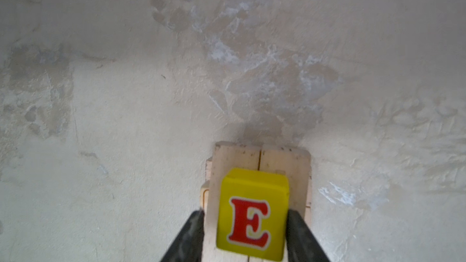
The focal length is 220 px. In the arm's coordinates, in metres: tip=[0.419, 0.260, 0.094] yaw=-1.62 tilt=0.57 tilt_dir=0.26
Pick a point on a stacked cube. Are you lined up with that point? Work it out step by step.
Stacked cube: pixel (252, 215)
Where the gripper would land: (242, 227)
Offset right in the image ≈ 0.004 m
Offset up in the image ≈ 0.005 m
Image right, in the arm's axes = (cos(yaw), sin(yaw)) = (cos(-1.62), sin(-1.62)) = (-0.049, -0.999)
Image up, in the arm's axes = (-sin(yaw), cos(yaw)) = (0.999, -0.049)
Move = offset right × image right + offset up × image up = 0.004 × (-0.049, -0.999) + 0.005 × (0.999, -0.049) = (0.005, -0.004) m
Goal = tip + move = (0.419, 0.260) + (0.005, -0.004) = (0.424, 0.256) m
Distance to move = √(0.005² + (-0.004)²) = 0.006 m
Lined up (within 0.02 m)? 0.006 < 0.02, so yes
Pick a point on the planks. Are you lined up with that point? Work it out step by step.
Planks: pixel (230, 159)
Where the gripper would land: (242, 227)
Offset right in the image ≈ -0.010 m
Offset up in the image ≈ 0.024 m
Image right, in the arm's axes = (cos(yaw), sin(yaw)) = (cos(-1.62), sin(-1.62)) = (-0.049, -0.999)
Image up, in the arm's axes = (-sin(yaw), cos(yaw)) = (0.999, -0.049)
Move = offset right × image right + offset up × image up = -0.010 × (-0.049, -0.999) + 0.024 × (0.999, -0.049) = (0.024, 0.009) m
Goal = tip + move = (0.419, 0.260) + (0.024, 0.009) = (0.443, 0.269) m
Distance to move = √(0.024² + 0.009²) = 0.026 m
Lined up (within 0.02 m)? 0.026 ≥ 0.02, so no
